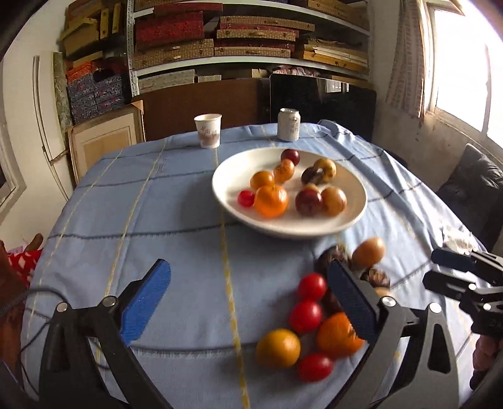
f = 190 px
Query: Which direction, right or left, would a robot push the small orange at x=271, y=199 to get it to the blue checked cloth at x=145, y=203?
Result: left
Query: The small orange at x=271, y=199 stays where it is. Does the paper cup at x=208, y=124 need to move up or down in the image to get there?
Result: down
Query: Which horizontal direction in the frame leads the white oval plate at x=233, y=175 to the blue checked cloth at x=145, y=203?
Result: left
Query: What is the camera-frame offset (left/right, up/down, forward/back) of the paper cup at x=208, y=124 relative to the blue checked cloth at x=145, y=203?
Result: right by 3.2 inches, up by 8.0 inches and forward by 5.4 inches
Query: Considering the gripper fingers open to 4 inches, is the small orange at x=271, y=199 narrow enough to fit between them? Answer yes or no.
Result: yes
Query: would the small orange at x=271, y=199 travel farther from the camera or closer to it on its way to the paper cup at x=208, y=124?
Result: farther
